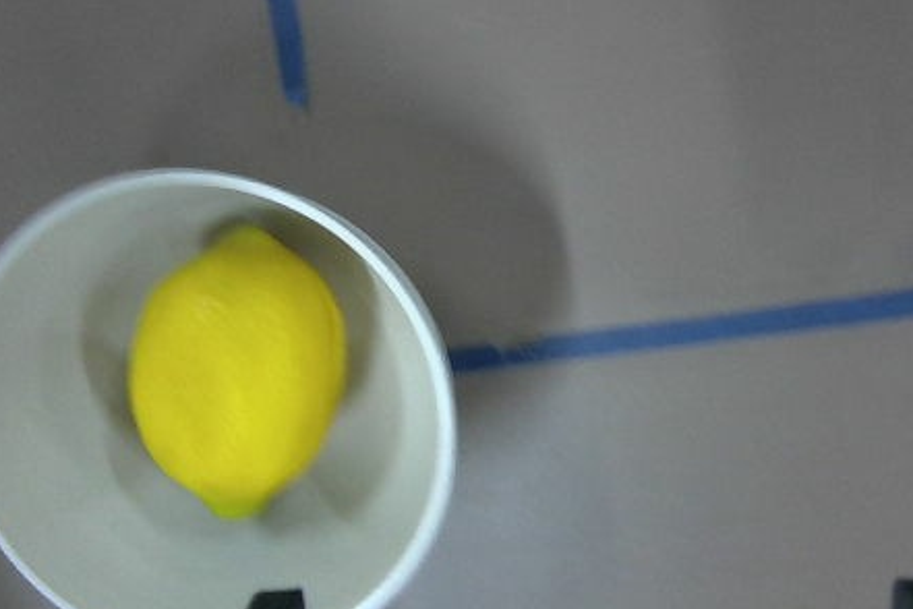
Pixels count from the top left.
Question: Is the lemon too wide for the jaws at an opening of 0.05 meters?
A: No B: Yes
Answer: B

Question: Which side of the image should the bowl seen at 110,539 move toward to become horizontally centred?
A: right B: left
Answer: A

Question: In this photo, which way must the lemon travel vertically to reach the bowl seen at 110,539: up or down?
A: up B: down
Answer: B

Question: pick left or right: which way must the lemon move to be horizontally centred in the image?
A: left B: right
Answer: B

